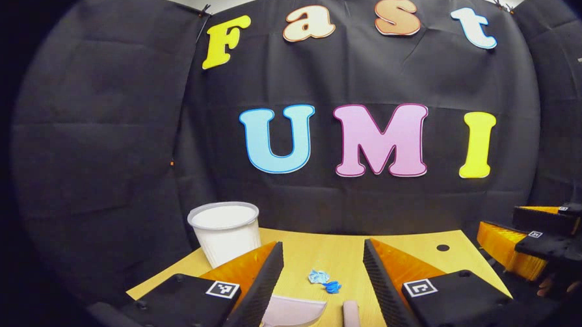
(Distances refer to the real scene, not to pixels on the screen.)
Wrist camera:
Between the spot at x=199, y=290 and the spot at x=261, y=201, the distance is 728mm.
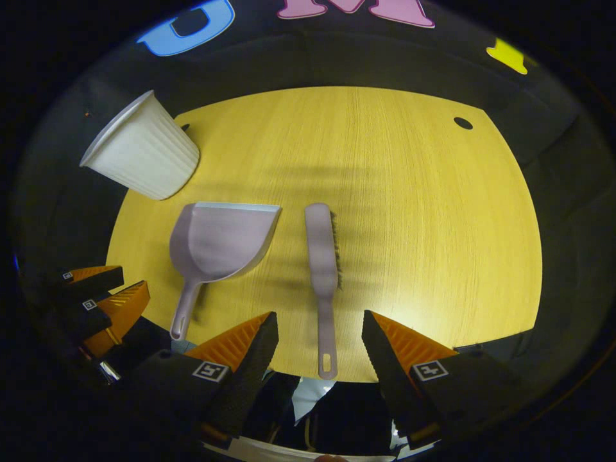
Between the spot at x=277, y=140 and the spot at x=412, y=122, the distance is 303mm.
